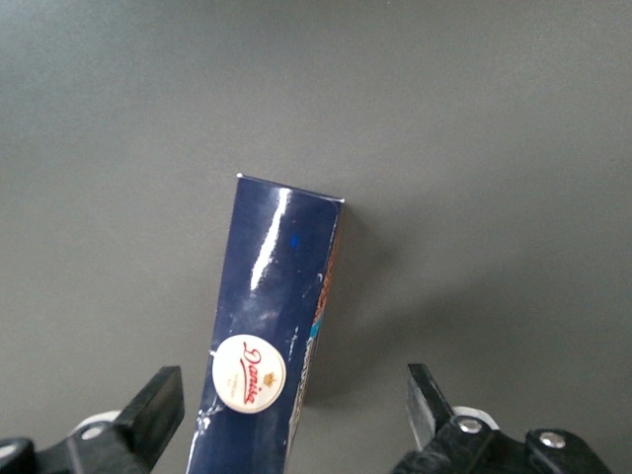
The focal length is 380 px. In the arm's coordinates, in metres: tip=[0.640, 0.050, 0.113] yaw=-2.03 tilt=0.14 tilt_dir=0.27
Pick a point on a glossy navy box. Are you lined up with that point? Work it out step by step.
Glossy navy box: pixel (281, 236)
Where the gripper would land: (290, 364)
Error right in the picture ≈ 0.001 m
Error up in the picture ≈ 0.055 m
Picture right, in the arm's axes = (cos(yaw), sin(yaw)) = (cos(-2.03), sin(-2.03)) = (-0.443, -0.896)
Picture up, in the arm's axes = (-sin(yaw), cos(yaw)) = (0.896, -0.443)
Move = error right · picture right + error up · picture up = 0.001 · (-0.443, -0.896) + 0.055 · (0.896, -0.443) = (0.049, -0.025) m
New position = tip + move = (0.640, 0.050) + (0.049, -0.025) = (0.689, 0.025) m
Distance to move = √(0.049² + (-0.025)²) = 0.055 m
Lined up (within 0.02 m)? 0.055 ≥ 0.02, so no
